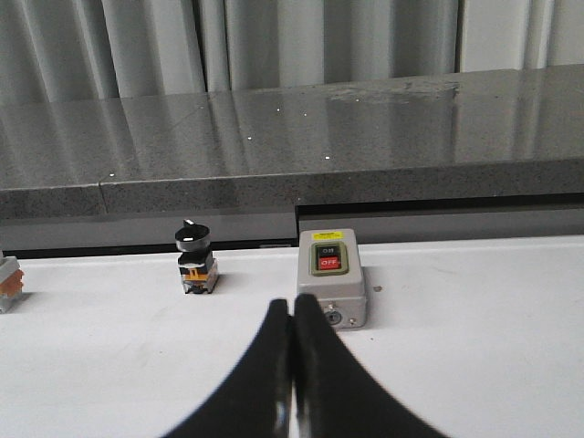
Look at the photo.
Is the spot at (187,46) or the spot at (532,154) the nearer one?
The spot at (532,154).
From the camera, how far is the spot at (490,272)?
45.8cm.
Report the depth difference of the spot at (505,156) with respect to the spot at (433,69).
-53.5cm.
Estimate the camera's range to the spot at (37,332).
42.7cm.
